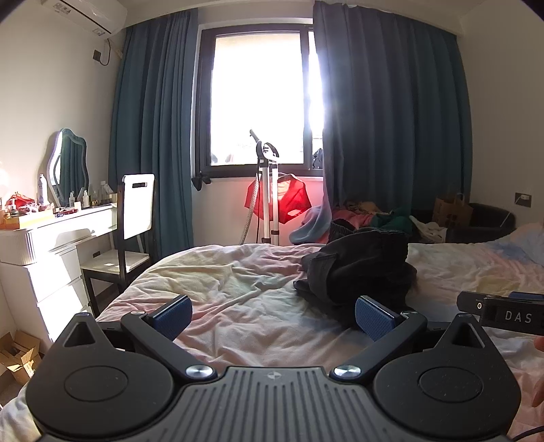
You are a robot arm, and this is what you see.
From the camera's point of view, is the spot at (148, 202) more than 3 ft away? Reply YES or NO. YES
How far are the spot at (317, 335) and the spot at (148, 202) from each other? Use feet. 4.5 ft
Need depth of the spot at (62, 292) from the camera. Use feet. 2.9 ft
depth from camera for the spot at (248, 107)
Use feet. 6.2 ft
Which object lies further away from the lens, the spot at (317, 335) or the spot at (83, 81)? the spot at (83, 81)
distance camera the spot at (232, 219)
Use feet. 6.4 ft
